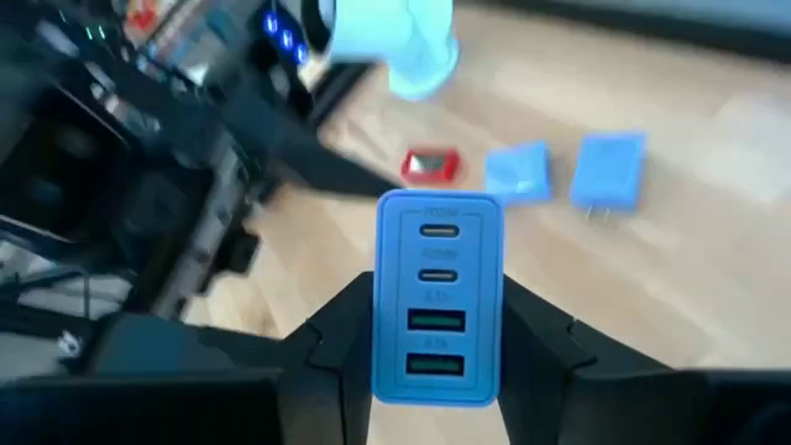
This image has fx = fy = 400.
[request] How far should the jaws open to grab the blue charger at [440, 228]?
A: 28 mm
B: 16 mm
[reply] A
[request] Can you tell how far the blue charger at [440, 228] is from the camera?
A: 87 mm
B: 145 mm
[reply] A
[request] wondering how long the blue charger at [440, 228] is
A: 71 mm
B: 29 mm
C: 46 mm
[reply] C
